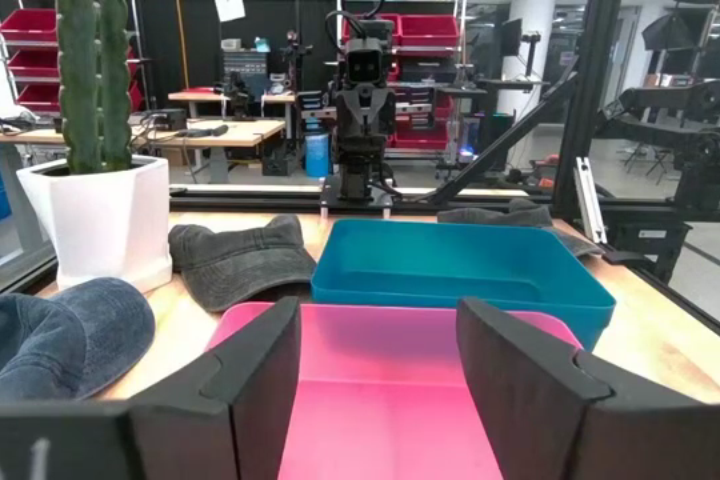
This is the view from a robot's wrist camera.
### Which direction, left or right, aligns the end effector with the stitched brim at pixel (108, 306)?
left

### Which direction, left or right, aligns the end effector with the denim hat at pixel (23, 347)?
left

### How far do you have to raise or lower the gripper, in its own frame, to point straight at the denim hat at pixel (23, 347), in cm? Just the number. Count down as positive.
12.0

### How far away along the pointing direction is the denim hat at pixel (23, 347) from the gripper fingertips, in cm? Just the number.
16.7

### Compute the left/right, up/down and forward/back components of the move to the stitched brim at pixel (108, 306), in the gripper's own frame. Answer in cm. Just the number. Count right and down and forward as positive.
(-22.4, 13.1, 25.1)

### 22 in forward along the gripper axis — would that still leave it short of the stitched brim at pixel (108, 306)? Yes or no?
No.

